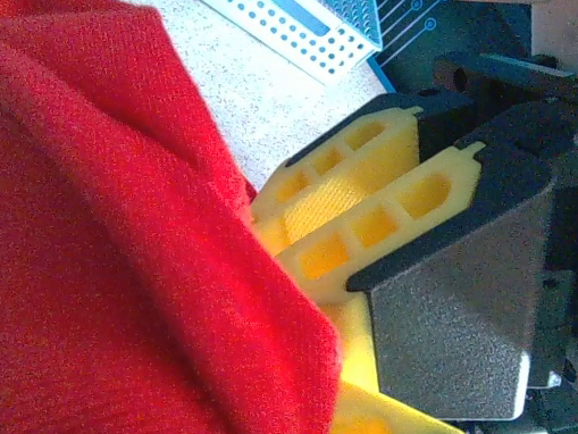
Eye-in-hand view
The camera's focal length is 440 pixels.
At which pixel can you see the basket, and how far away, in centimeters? <299, 5>, 46.5 centimeters
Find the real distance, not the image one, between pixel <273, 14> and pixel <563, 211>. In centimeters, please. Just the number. 45.2
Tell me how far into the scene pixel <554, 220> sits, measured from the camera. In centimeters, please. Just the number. 8.9
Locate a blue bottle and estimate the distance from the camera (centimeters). not in the image
